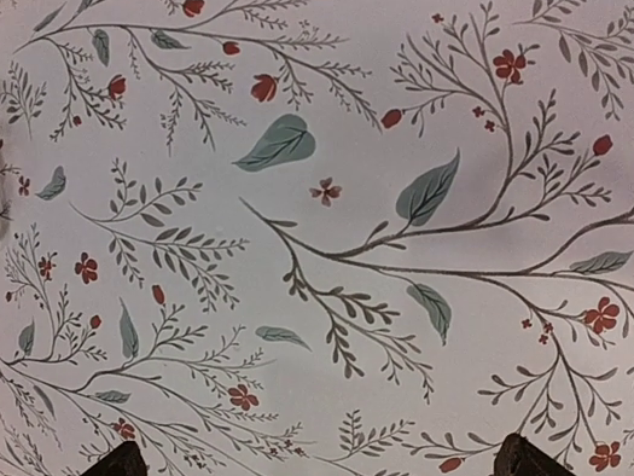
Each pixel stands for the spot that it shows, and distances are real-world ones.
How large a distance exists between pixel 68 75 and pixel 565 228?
24.6cm

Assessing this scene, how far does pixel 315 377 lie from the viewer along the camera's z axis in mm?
171

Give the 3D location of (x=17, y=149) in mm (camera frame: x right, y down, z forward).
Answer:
(-176, -54, 196)

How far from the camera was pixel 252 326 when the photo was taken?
6.86 inches

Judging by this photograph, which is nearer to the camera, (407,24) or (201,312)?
(407,24)

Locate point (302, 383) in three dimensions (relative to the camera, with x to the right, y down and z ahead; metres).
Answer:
(-0.006, 0.063, 0.173)

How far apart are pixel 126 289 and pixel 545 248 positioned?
0.19 m

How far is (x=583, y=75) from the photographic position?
12.9cm

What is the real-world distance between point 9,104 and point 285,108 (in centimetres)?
18.1

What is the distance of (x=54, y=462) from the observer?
230 mm

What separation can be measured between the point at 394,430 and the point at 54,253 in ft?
0.65

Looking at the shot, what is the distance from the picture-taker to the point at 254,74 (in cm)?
15.9

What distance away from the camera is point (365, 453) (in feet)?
0.56

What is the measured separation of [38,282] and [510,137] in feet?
0.83

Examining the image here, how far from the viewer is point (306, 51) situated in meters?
0.15

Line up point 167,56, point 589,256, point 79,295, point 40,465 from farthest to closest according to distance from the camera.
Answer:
point 40,465
point 79,295
point 167,56
point 589,256

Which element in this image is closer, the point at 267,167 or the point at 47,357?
the point at 267,167

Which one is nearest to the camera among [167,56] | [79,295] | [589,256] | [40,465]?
[589,256]

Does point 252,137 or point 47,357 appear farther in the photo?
point 47,357

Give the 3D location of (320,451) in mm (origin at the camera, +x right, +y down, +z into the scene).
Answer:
(2, 100, 176)

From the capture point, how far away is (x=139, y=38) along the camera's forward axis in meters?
0.17

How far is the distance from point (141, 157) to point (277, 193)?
0.224ft

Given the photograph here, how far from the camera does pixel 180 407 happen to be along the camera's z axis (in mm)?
190
